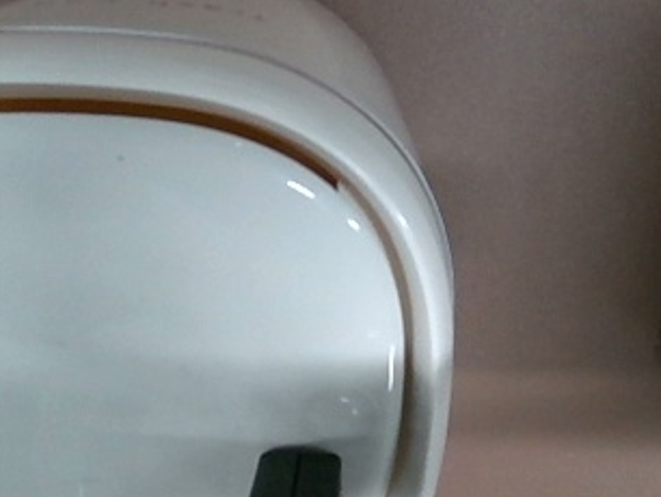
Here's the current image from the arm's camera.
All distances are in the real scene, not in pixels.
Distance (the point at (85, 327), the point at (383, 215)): 5.5 cm
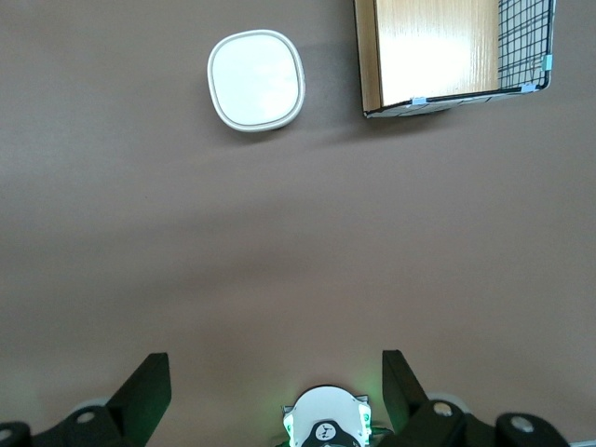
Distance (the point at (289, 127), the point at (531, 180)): 46.2 cm
